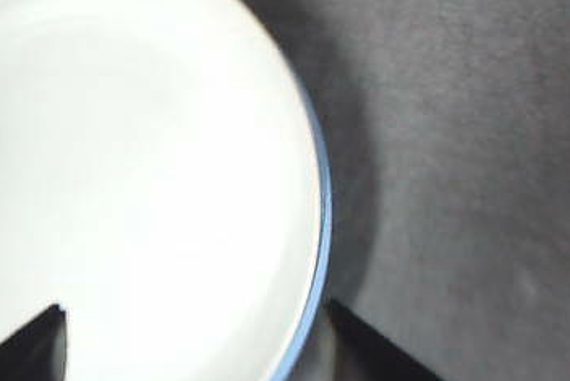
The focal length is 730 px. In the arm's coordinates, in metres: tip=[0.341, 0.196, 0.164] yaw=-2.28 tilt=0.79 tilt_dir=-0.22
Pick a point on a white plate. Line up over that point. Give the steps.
White plate: pixel (70, 125)
Going straight down, the gripper lands at: (361, 359)
Error right in the image ≈ -0.104 m
Error up in the image ≈ 0.087 m
Image right, in the arm's axes = (cos(yaw), sin(yaw)) = (cos(-2.28), sin(-2.28)) = (-0.651, -0.759)
Image up, in the arm's axes = (-sin(yaw), cos(yaw)) = (0.759, -0.651)
Move = error right * image right + error up * image up = -0.104 * (-0.651, -0.759) + 0.087 * (0.759, -0.651) = (0.134, 0.022) m
New position = tip + move = (0.341, 0.196) + (0.134, 0.022) = (0.475, 0.218) m
Length of the move = sqrt(0.134^2 + 0.022^2) = 0.136 m
Already lined up (within 0.02 m)? 0.136 >= 0.02, so no
